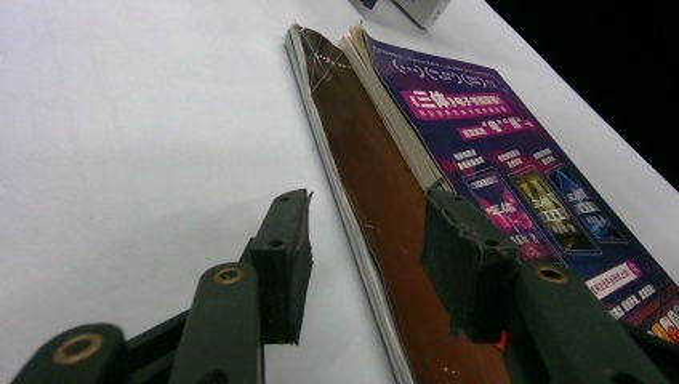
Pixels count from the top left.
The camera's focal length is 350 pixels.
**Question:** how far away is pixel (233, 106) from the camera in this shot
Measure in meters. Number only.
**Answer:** 0.172

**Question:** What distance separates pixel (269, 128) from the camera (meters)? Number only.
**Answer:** 0.174

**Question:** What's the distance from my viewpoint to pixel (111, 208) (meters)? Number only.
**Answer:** 0.118

